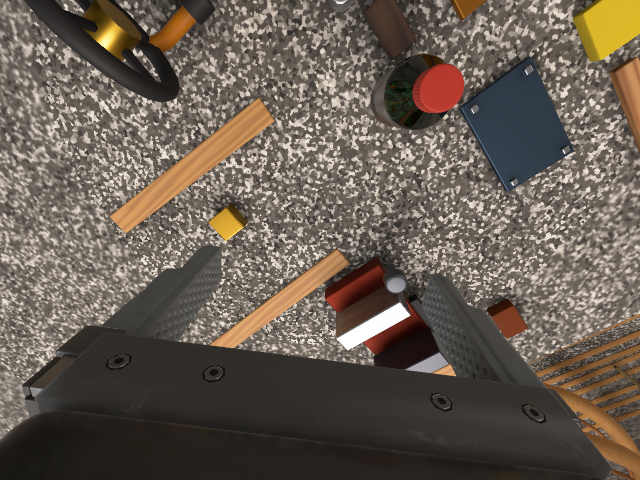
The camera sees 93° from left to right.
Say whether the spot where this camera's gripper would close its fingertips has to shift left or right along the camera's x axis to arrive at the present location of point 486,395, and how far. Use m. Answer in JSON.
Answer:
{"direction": "right", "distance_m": 0.036}

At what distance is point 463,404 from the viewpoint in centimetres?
6.7

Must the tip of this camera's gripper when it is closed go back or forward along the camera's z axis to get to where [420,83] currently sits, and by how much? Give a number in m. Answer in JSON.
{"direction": "forward", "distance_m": 0.027}

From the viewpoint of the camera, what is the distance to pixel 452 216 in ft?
1.272

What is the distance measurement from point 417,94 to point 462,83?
0.027 meters

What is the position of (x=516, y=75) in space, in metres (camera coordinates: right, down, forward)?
(0.207, -0.173, 0.317)

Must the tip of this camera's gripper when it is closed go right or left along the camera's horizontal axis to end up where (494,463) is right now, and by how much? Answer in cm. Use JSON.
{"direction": "right", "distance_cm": 3.0}

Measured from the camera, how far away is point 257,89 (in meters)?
0.341

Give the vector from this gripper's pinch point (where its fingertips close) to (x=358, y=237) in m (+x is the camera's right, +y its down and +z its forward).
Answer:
(0.050, -0.023, 0.242)

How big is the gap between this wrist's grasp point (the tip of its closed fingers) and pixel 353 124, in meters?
0.246

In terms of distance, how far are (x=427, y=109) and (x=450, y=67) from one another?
2.6 cm

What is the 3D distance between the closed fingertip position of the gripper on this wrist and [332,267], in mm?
257

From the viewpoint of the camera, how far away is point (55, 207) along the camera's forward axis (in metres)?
0.409

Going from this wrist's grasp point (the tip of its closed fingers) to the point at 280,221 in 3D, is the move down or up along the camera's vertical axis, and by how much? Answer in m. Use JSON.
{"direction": "up", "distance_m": 0.044}

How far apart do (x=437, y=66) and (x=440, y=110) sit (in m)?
0.025

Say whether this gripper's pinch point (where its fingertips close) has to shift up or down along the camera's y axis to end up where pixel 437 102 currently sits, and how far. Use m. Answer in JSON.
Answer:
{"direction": "up", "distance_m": 0.108}

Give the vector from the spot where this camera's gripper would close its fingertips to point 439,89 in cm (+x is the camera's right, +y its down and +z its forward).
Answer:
(7.3, -11.5, 2.7)

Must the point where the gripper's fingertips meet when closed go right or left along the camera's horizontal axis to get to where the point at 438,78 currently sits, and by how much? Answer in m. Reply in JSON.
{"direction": "right", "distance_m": 0.071}

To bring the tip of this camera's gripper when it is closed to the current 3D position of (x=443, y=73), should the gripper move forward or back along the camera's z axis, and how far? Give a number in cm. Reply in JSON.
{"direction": "forward", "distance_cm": 2.4}

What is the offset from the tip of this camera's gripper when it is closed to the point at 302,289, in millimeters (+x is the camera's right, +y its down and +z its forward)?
(-28, 52, 273)
